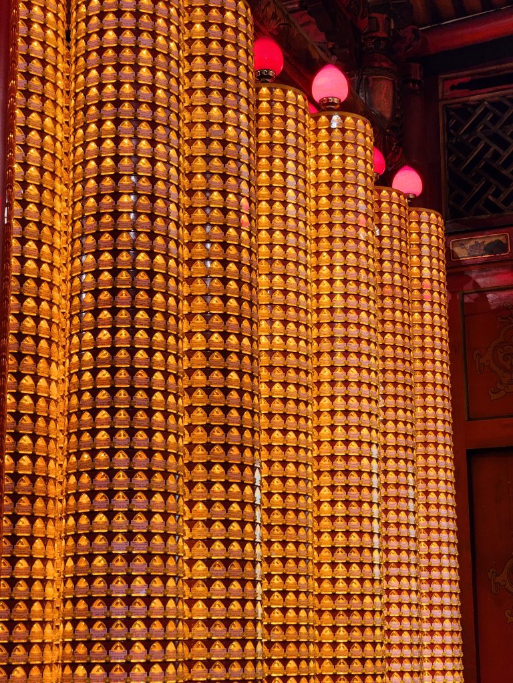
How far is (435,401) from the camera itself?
5961 mm

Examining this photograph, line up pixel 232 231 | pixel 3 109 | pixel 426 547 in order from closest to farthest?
pixel 3 109, pixel 232 231, pixel 426 547

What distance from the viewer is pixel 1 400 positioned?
10.8ft

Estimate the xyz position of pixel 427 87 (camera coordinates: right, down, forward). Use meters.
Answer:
(1.14, -1.71, 7.27)

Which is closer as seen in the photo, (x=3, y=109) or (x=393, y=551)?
(x=3, y=109)

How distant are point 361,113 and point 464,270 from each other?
1.32 metres

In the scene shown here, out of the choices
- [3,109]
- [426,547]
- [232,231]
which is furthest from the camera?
[426,547]

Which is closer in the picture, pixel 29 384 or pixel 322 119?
pixel 29 384

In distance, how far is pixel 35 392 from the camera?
346cm

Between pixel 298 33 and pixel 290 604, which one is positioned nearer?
pixel 290 604

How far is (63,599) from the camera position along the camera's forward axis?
3.37 metres

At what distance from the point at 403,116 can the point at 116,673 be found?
4850 millimetres

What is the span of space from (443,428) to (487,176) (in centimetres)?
193

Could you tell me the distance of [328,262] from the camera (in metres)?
4.98

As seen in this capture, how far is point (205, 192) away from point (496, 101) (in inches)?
144

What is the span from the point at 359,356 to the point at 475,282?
86.9 inches

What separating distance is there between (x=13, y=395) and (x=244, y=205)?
1206mm

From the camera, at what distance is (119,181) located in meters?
3.66

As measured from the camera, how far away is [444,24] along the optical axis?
7219mm

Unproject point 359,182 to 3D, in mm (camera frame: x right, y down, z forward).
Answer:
(483, -751, 5117)

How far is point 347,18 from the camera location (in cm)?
622

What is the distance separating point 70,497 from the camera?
3.44 meters

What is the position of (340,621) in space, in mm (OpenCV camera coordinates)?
(348, 1163, 4508)
